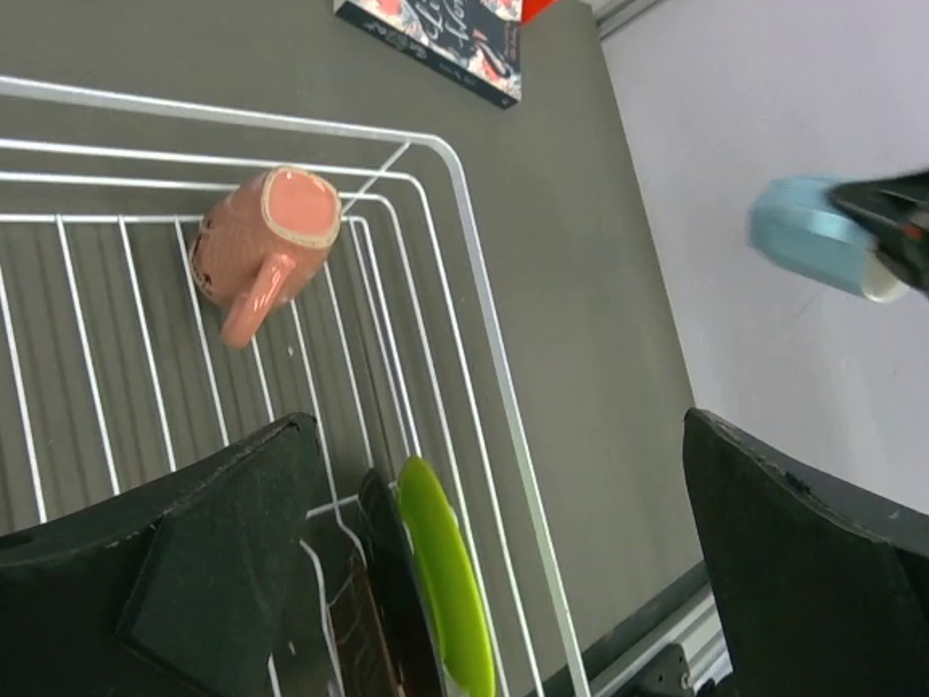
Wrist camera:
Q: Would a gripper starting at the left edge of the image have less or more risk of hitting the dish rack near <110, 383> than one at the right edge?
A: more
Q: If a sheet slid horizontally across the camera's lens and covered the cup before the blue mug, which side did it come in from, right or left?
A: left
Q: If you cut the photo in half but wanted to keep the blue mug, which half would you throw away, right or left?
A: left
